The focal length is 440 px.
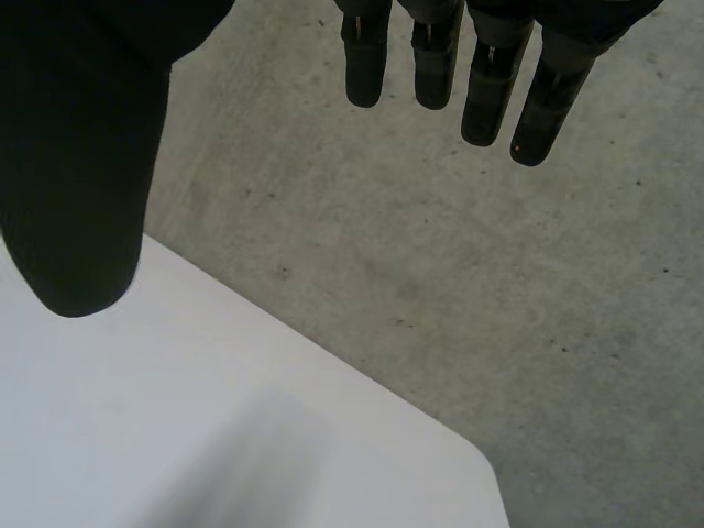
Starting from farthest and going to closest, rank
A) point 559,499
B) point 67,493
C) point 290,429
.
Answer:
point 559,499, point 290,429, point 67,493

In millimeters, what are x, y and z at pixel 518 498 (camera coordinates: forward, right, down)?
(715, 284, 397)

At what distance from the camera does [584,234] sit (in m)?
0.624

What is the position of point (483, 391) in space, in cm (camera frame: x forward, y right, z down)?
(68.9, 21.6, 20.8)

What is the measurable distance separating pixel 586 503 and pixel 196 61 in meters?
0.939

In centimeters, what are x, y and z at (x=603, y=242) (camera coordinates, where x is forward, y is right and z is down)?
(62.2, 36.9, -2.6)

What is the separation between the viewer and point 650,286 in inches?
24.54

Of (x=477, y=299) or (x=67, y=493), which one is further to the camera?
(x=477, y=299)

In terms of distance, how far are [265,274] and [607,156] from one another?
535mm

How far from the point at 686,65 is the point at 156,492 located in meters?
0.787

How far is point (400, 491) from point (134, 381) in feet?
1.076

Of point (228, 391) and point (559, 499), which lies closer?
point (228, 391)

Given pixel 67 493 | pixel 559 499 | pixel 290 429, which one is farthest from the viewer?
pixel 559 499

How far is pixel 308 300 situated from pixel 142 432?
339mm

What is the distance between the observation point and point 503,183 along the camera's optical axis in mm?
628

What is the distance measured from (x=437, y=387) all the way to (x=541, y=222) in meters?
0.303

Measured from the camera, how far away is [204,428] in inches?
17.47

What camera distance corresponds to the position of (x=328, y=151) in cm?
65.7

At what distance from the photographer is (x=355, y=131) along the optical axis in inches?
25.41

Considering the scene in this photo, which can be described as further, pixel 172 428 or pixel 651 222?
pixel 651 222

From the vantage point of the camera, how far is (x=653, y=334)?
635 millimetres

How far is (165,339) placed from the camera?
530 mm

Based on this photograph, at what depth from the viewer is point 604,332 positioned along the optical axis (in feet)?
2.116
